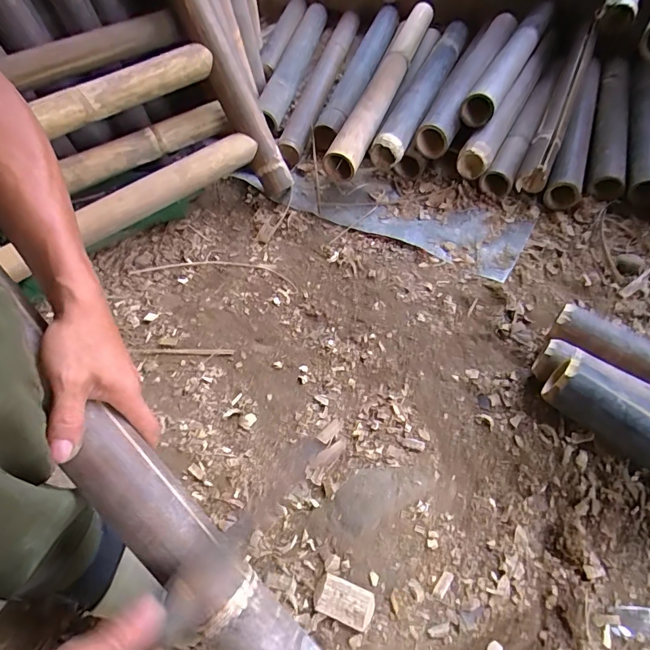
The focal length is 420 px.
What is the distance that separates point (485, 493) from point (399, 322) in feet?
0.841

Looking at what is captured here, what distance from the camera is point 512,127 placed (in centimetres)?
84.3

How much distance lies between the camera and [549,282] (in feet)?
2.234

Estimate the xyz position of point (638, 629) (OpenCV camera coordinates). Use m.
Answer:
(0.310, 0.301, 0.415)

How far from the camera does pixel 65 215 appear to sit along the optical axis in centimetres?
34.9

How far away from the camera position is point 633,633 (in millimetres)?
413

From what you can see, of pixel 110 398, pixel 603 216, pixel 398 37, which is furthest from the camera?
pixel 398 37

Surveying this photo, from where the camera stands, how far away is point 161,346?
64.8cm

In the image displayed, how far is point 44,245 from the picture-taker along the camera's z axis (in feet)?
1.089

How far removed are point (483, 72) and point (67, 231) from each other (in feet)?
2.672

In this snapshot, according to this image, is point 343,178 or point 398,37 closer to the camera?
point 343,178

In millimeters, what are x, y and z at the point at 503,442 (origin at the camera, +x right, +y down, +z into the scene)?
(229, 151, 540)

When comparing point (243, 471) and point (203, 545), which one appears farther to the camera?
point (243, 471)

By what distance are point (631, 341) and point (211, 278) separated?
630mm

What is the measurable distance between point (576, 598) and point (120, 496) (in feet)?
1.497

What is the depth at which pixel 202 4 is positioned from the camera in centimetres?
66.9

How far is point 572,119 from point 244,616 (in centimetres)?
97.1

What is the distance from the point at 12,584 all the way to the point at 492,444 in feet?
1.656

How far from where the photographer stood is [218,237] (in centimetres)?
78.8

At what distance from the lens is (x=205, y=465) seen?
52.8 cm

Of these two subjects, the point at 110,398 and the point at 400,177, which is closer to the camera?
the point at 110,398

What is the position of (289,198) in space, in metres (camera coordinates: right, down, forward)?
(-0.068, -0.244, 0.810)

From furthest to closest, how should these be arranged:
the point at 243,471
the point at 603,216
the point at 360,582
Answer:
the point at 603,216, the point at 243,471, the point at 360,582
